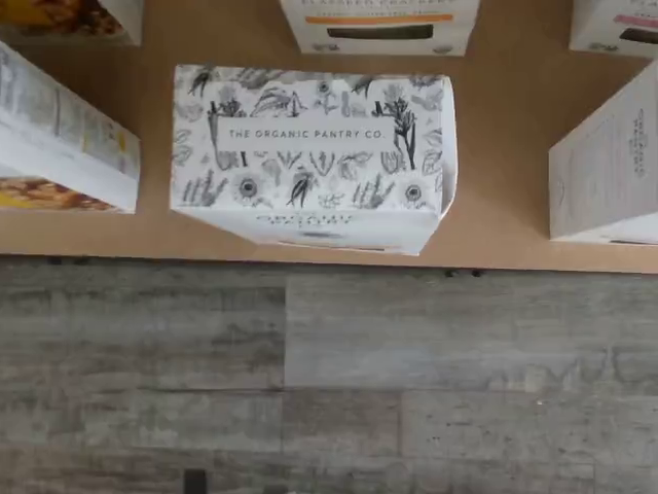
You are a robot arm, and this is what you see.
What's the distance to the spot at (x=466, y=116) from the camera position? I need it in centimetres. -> Roughly 44.6cm
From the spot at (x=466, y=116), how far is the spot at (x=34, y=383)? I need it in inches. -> Roughly 16.4in
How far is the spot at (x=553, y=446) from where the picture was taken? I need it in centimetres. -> Roughly 49.1cm
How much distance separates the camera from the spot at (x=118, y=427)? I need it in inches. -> Roughly 20.5in
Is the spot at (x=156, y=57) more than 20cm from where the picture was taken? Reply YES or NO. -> YES
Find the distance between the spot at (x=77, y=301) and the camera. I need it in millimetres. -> Roughly 534mm
